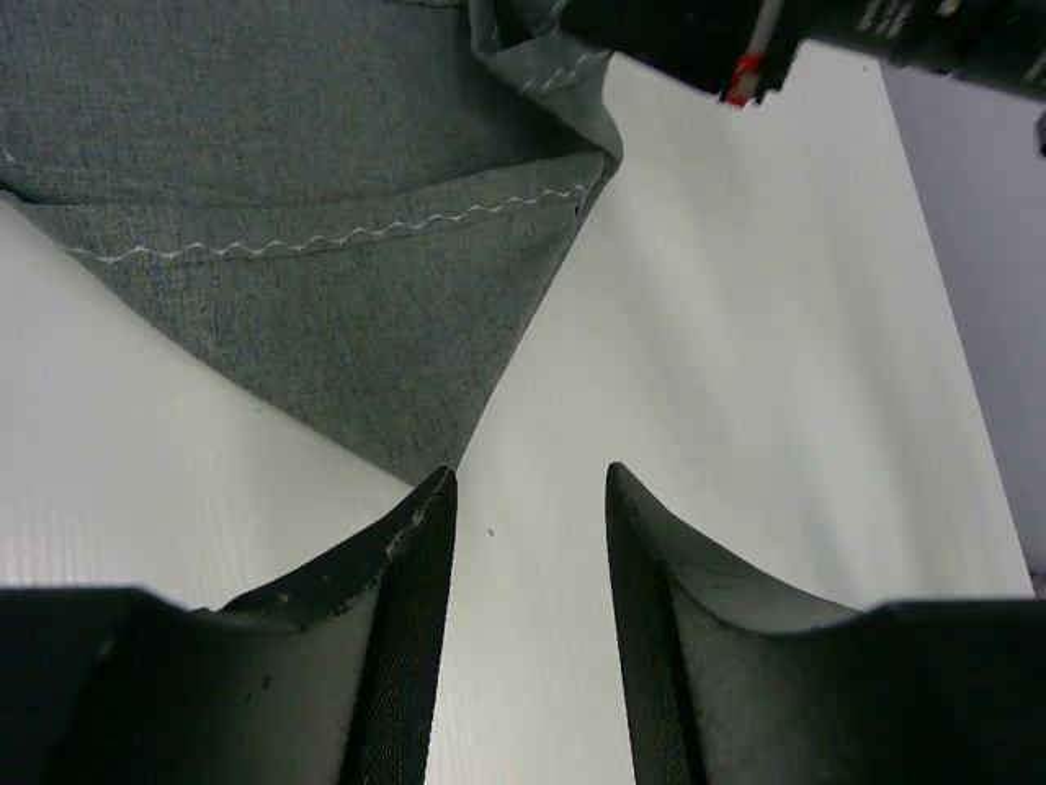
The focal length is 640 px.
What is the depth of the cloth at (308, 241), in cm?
32.1
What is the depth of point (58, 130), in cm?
28.2
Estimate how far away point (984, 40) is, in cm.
21.2
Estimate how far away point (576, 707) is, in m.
0.354
